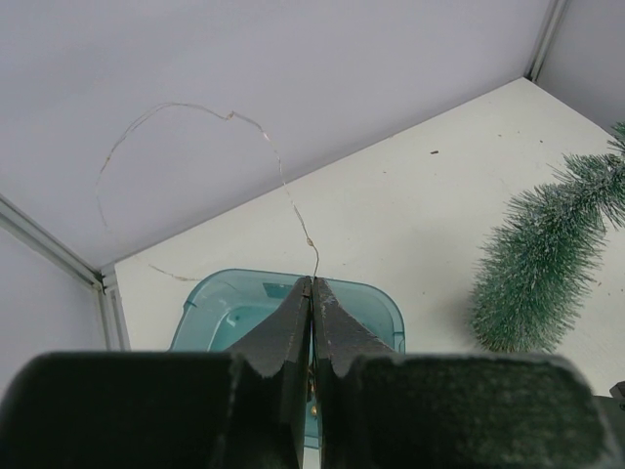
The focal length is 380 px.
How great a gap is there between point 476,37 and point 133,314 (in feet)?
3.055

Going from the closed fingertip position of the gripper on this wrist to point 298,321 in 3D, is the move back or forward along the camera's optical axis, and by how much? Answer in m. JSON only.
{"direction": "back", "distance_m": 0.052}

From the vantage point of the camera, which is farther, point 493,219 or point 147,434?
point 493,219

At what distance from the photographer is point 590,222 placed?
1.250ft

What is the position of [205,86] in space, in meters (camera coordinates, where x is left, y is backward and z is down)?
(0.186, -0.649, -0.262)

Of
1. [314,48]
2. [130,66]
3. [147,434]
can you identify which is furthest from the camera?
[314,48]

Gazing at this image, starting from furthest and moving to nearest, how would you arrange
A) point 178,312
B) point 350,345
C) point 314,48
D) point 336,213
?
1. point 336,213
2. point 178,312
3. point 314,48
4. point 350,345

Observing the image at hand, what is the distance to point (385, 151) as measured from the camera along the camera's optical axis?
89.9 centimetres

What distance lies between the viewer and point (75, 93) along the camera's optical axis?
22.40 inches

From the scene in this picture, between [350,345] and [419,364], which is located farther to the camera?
[350,345]

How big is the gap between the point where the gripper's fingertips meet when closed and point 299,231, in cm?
66.0

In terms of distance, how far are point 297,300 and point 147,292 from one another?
746 millimetres

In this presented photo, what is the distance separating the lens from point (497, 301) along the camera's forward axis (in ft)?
1.676

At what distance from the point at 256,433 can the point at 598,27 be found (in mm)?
1097

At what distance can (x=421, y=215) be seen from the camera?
789 mm

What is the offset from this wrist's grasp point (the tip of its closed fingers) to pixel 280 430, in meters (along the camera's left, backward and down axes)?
(0.004, 0.091, 0.012)

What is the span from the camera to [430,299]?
2.253 ft

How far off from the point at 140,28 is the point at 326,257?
19.18 inches

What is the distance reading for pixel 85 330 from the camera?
2.422ft

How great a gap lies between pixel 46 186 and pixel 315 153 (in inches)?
20.69

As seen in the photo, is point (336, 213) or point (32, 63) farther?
point (336, 213)

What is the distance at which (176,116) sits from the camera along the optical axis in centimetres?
66.5

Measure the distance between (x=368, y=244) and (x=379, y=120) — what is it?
0.314 m

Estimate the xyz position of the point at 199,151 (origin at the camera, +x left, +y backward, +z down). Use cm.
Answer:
(22.2, -73.7, -17.1)

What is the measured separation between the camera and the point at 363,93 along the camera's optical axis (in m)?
0.812

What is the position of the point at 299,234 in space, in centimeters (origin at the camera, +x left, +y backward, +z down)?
(3.3, -80.3, -1.4)

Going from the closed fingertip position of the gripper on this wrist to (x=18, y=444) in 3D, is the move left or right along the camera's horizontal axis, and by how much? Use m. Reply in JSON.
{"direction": "left", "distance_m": 0.021}
